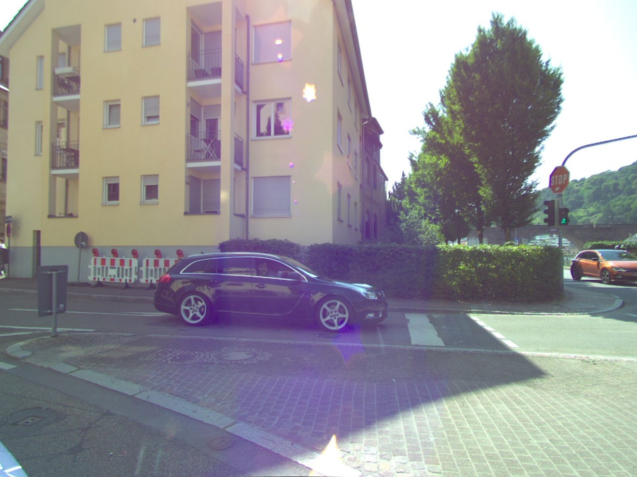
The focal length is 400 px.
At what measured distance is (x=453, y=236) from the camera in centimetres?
3057

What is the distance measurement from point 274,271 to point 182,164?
6.91 meters

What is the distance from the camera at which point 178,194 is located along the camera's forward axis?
13473mm

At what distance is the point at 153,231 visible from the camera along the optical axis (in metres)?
13.7

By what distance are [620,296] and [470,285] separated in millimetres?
4718

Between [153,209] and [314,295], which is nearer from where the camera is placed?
[314,295]

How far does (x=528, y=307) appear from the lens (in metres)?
10.8

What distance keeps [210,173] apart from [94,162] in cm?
432

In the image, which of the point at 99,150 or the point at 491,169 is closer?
the point at 99,150

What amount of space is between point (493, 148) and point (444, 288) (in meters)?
7.25

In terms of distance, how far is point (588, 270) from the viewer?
18445mm

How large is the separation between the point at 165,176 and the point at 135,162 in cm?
133

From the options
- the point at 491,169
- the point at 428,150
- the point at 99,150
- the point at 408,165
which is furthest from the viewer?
the point at 408,165

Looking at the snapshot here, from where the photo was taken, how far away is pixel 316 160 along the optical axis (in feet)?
45.7

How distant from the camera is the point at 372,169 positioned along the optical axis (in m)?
28.8

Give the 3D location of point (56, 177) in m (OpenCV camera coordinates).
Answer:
(-10.41, -2.35, 15.21)

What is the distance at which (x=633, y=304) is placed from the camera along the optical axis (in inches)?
443

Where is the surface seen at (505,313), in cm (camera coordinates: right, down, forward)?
(459, 179, 1009)

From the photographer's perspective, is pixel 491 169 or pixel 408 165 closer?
pixel 491 169

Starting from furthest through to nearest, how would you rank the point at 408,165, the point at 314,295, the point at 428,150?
the point at 408,165 → the point at 428,150 → the point at 314,295

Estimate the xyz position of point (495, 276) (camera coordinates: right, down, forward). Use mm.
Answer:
(5053, 1051, 11702)

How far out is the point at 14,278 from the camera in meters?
16.3

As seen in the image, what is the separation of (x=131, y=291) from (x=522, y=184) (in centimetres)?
1492
